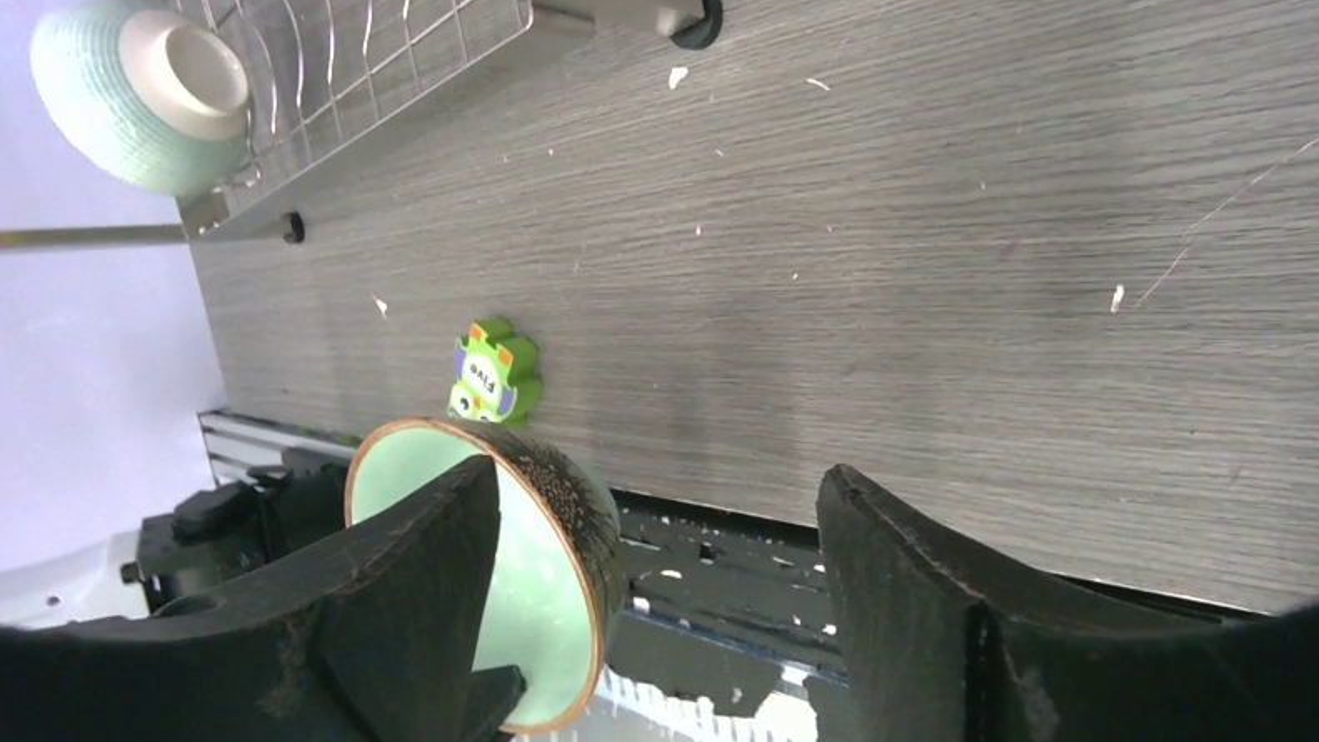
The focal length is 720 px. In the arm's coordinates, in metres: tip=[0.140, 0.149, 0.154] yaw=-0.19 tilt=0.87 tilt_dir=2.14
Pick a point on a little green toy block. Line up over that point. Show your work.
Little green toy block: at (496, 392)
Spot straight below the gripper: (922, 352)
Error right in the image: about -0.223 m
Error up in the image: about -0.052 m
Image right, in the arm's axes = (cos(yaw), sin(yaw)) = (cos(-0.19), sin(-0.19)) = (0.982, -0.189)
Image up, in the arm's axes = (-sin(yaw), cos(yaw)) = (0.189, 0.982)
Move = error right * image right + error up * image up = -0.223 * (0.982, -0.189) + (-0.052) * (0.189, 0.982) = (-0.229, -0.009) m
Goal = tip + move = (0.140, 0.149) + (-0.229, -0.009) = (-0.089, 0.140) m
Distance to move = sqrt((-0.229)^2 + (-0.009)^2) = 0.229 m
Lined up before moving (within 0.02 m)? 0.229 >= 0.02, so no
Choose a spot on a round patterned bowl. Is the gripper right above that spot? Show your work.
Round patterned bowl: at (142, 79)
Spot straight below the gripper: (922, 352)
Error right in the image: about -0.392 m
Error up in the image: about 0.113 m
Image right, in the arm's axes = (cos(yaw), sin(yaw)) = (cos(-0.19), sin(-0.19)) = (0.982, -0.189)
Image up, in the arm's axes = (-sin(yaw), cos(yaw)) = (0.189, 0.982)
Move = error right * image right + error up * image up = -0.392 * (0.982, -0.189) + 0.113 * (0.189, 0.982) = (-0.364, 0.185) m
Goal = tip + move = (0.140, 0.149) + (-0.364, 0.185) = (-0.224, 0.334) m
Distance to move = sqrt((-0.364)^2 + 0.185^2) = 0.408 m
Lined up (within 0.02 m)? 0.408 >= 0.02, so no
